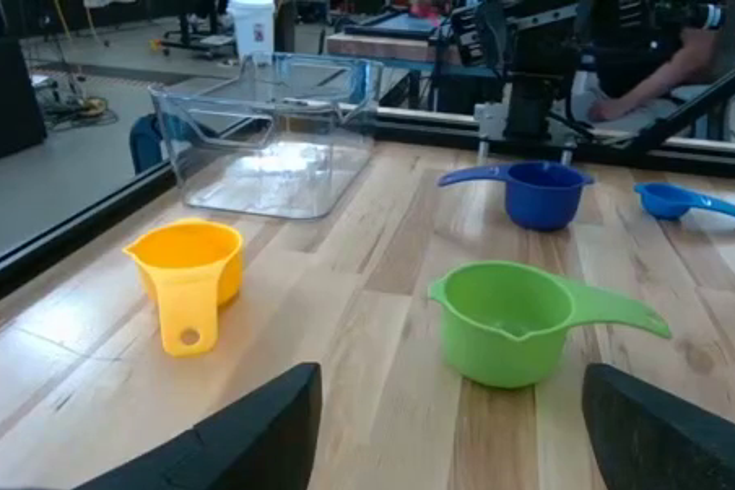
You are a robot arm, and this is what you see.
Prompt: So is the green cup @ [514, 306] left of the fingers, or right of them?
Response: Right

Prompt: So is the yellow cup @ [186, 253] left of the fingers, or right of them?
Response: Left

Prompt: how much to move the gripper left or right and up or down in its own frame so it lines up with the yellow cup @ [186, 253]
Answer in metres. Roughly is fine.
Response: Left 0.18 m, down 0.05 m

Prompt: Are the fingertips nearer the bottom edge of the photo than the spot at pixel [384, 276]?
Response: Yes

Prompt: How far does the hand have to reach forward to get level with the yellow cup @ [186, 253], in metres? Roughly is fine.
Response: 0.28 m

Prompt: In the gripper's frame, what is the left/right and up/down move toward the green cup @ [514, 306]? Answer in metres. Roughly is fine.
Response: Right 0.06 m, down 0.07 m

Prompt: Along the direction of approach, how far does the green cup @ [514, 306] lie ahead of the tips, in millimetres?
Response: 230 mm

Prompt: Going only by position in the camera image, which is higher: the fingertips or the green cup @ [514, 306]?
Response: The green cup @ [514, 306]

